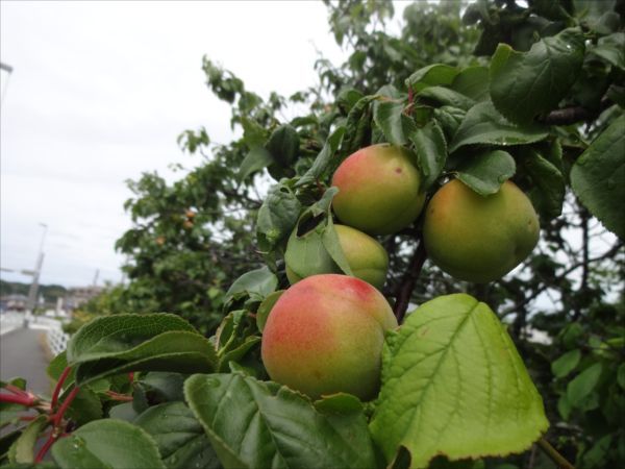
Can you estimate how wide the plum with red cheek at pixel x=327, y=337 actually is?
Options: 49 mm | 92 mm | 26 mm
49 mm
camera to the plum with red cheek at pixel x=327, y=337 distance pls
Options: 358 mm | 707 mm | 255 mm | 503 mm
255 mm
